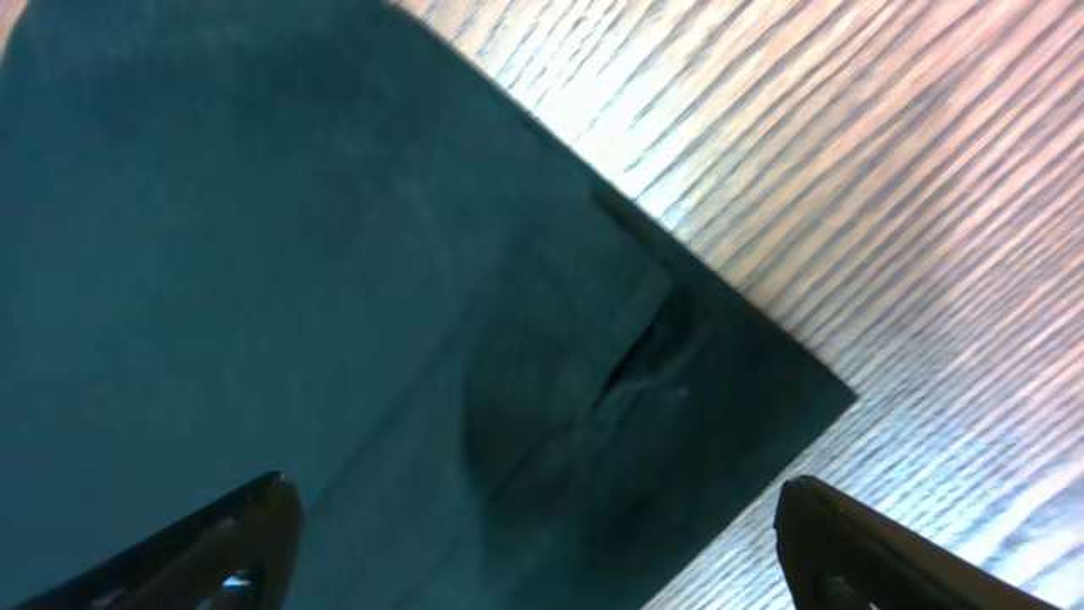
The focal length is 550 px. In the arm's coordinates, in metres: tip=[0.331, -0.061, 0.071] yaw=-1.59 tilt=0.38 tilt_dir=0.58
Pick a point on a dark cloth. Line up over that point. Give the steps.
Dark cloth: pixel (341, 293)
Where the gripper would land: (593, 385)
Error right in the picture ≈ -0.089 m
Error up in the picture ≈ 0.026 m
Picture right, in the arm's axes = (cos(yaw), sin(yaw)) = (cos(-1.59), sin(-1.59)) = (-0.019, -1.000)
Picture up, in the arm's axes = (-sin(yaw), cos(yaw)) = (1.000, -0.019)
Move = error right * picture right + error up * picture up = -0.089 * (-0.019, -1.000) + 0.026 * (1.000, -0.019) = (0.028, 0.089) m
Goal = tip + move = (0.331, -0.061) + (0.028, 0.089) = (0.359, 0.028) m
Distance to move = sqrt(0.028^2 + 0.089^2) = 0.093 m
Lined up to begin with (within 0.02 m)? 0.093 >= 0.02, so no
